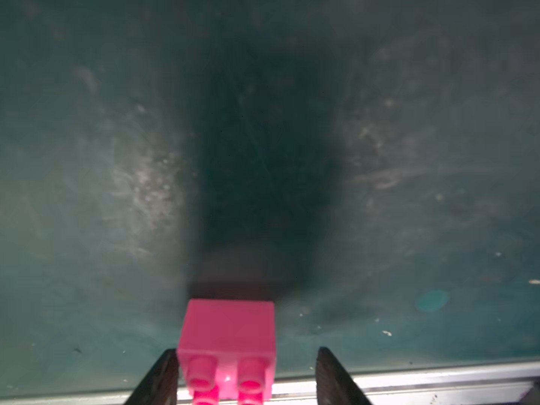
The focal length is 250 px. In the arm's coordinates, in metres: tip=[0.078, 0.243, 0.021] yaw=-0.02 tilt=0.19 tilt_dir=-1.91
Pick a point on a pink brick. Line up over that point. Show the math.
Pink brick: at (227, 334)
Going straight down, the gripper lands at: (241, 365)
Error right in the image ≈ -0.004 m
Error up in the image ≈ 0.020 m
Image right, in the arm's axes = (cos(yaw), sin(yaw)) = (cos(-0.02), sin(-0.02)) = (1.000, -0.020)
Image up, in the arm's axes = (-sin(yaw), cos(yaw)) = (0.020, 1.000)
Move = error right · image right + error up · image up = -0.004 · (1.000, -0.020) + 0.020 · (0.020, 1.000) = (-0.004, 0.020) m
Goal = tip + move = (0.078, 0.243) + (-0.004, 0.020) = (0.074, 0.263) m
Distance to move = √((-0.004)² + 0.020²) = 0.02040 m
Lined up before the move (within 0.02 m)? 0.02040 ≥ 0.02, so no
